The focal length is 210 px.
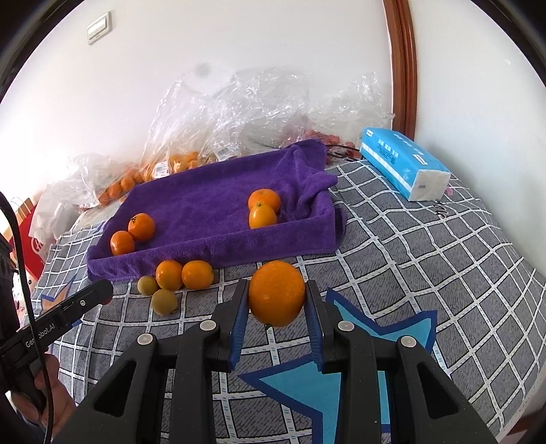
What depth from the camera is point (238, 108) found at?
0.34 metres

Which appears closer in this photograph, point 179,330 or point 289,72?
point 179,330

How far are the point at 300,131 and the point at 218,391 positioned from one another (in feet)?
1.36

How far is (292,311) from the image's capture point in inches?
3.94

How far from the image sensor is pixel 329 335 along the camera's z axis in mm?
73

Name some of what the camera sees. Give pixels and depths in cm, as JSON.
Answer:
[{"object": "towel-lined tray", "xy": [212, 253], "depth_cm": 21.3}, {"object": "checked blanket", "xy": [427, 266], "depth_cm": 17.9}, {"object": "tissue pack", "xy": [404, 162], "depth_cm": 24.6}, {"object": "plastic bags", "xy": [239, 113], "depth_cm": 35.1}]

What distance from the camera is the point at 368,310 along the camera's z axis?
0.16 meters

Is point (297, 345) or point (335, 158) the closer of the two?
point (297, 345)

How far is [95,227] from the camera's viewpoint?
1.098ft

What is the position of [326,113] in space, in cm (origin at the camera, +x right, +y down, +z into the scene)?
(11.6, -27.6, 42.4)

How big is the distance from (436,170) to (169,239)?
0.39 meters

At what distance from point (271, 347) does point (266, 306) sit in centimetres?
7.7

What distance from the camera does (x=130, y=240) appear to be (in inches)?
9.38

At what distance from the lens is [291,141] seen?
389mm

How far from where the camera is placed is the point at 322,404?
0.11 meters

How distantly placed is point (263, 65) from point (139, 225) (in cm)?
44.3

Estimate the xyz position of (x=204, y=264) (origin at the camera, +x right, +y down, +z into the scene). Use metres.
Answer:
(-0.072, 0.032, 0.202)

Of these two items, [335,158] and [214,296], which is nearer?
[214,296]
